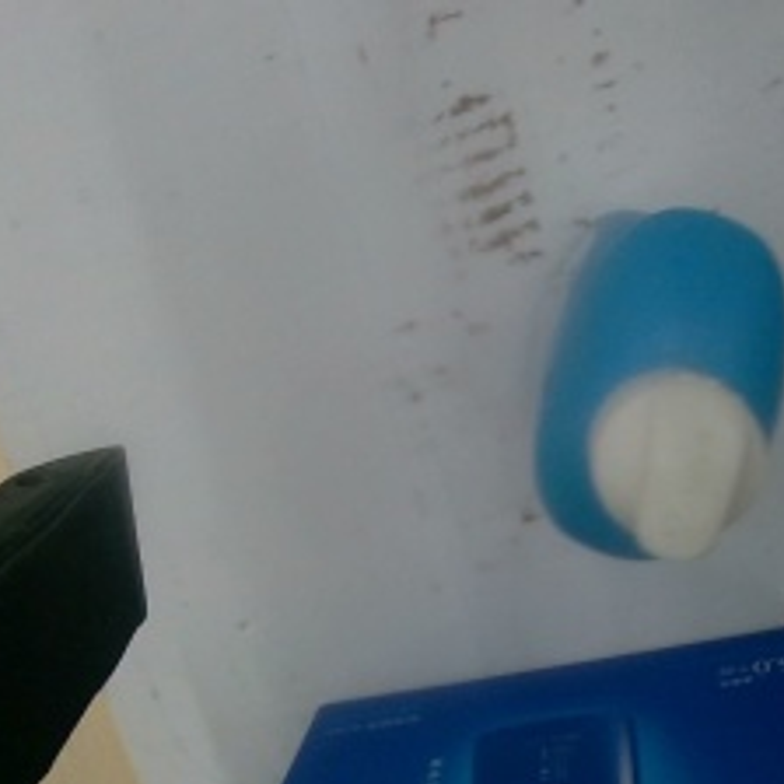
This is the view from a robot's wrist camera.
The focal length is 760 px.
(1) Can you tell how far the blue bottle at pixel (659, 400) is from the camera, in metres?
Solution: It's 0.146 m away.
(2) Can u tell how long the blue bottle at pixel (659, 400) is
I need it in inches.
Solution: About 3.1 in.
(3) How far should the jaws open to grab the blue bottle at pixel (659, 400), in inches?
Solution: Approximately 1.9 in.
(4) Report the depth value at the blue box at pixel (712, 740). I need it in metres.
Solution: I'd say 0.295 m.
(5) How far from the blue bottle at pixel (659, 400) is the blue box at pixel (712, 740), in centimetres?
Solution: Around 20.8 cm, point to point.
